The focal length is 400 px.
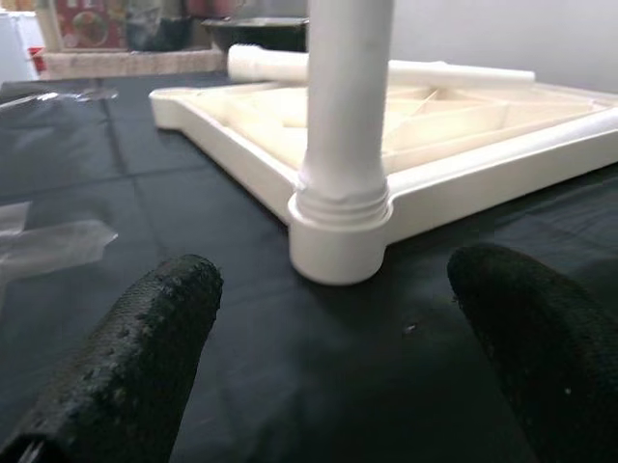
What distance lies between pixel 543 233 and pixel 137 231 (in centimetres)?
26.4

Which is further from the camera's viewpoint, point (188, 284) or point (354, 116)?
point (354, 116)

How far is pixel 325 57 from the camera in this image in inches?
6.10

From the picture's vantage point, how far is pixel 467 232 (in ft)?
0.836

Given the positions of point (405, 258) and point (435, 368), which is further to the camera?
point (405, 258)

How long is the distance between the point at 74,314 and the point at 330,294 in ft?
0.405

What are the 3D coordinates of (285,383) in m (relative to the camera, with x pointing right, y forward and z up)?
(-0.010, 0.157, -0.059)

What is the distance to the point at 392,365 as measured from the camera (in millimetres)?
167

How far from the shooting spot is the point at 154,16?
107.6 cm

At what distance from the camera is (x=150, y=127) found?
1.474ft

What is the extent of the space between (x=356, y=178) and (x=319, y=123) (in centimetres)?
3.0

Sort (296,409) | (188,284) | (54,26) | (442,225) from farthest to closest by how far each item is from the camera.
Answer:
1. (54,26)
2. (442,225)
3. (296,409)
4. (188,284)

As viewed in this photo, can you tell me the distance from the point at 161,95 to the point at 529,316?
17.53 inches

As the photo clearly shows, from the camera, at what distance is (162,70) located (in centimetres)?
111.9

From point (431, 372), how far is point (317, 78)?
5.16 inches

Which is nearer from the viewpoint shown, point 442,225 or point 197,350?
point 197,350

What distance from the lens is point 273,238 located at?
246 mm

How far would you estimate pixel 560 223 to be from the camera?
27.0 centimetres

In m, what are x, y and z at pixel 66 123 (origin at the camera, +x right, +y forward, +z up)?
(-0.287, 0.458, 0.130)

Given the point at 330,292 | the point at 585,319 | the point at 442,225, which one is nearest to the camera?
the point at 585,319

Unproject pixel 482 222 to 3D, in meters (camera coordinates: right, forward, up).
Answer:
(0.117, 0.267, 0.008)

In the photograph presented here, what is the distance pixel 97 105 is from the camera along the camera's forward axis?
0.528 meters

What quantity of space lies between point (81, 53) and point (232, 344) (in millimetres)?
1149
